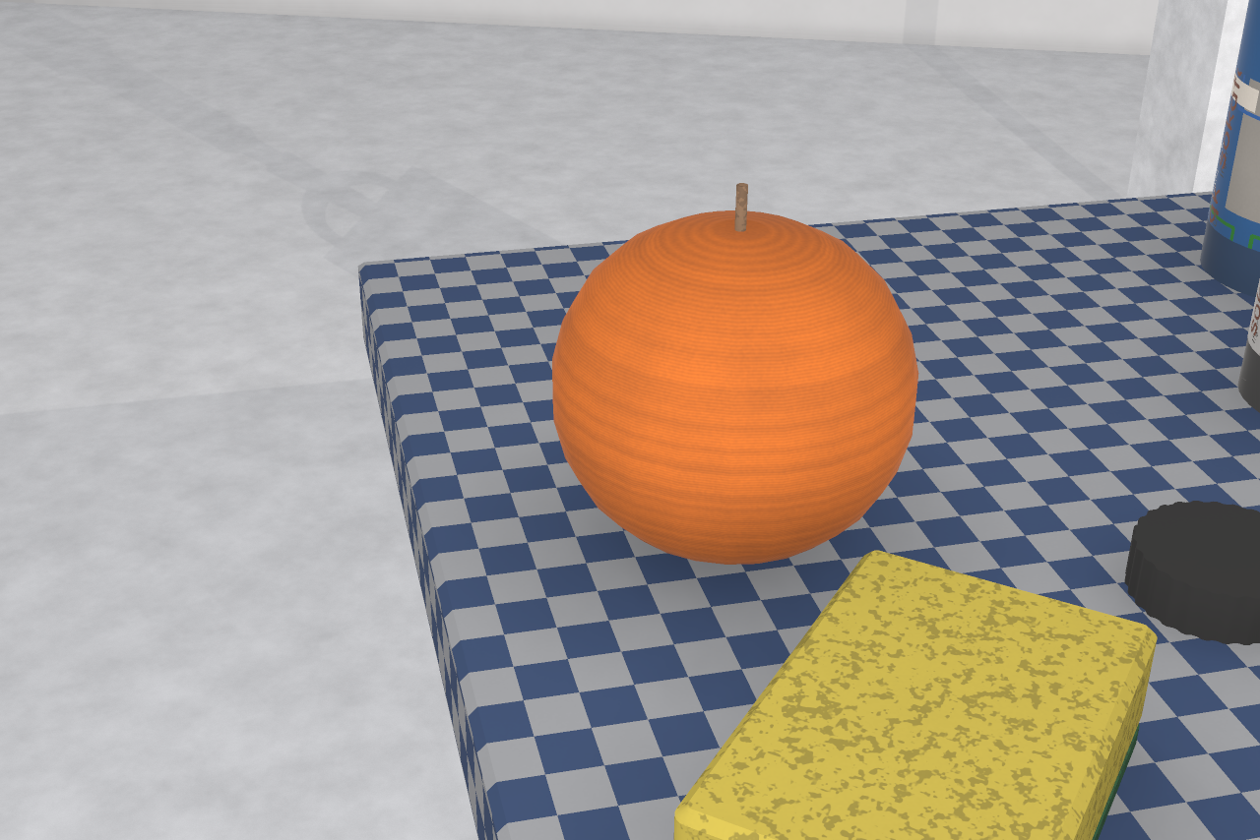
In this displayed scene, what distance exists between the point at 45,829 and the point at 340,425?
0.701 m

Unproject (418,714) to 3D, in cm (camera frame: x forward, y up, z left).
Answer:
(146.8, -26.5, 18.9)

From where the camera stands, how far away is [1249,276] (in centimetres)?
51.1

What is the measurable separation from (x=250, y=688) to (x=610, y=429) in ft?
4.037

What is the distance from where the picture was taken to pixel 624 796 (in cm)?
30.7

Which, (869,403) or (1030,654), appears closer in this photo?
(1030,654)

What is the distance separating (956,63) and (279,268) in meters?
1.577

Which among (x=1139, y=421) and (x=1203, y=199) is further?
(x=1203, y=199)

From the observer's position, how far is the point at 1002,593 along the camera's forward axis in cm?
31.8

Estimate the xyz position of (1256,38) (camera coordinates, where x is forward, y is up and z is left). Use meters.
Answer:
(0.490, 0.114, -0.188)

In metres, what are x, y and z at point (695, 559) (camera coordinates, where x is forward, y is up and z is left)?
(0.363, -0.031, -0.015)

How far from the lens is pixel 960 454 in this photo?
0.423 m

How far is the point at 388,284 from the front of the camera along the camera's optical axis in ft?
1.688

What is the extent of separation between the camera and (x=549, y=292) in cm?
51.0

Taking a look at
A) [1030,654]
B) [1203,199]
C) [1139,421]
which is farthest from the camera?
[1203,199]

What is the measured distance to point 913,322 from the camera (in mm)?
494

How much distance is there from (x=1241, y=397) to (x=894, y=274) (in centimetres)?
11.9

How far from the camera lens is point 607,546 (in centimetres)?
38.3

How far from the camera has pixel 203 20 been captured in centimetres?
352.6

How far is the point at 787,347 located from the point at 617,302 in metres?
0.039

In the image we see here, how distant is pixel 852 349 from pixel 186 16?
3.479 m

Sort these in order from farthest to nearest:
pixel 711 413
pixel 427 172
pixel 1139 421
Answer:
pixel 427 172, pixel 1139 421, pixel 711 413

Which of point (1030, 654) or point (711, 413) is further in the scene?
point (711, 413)
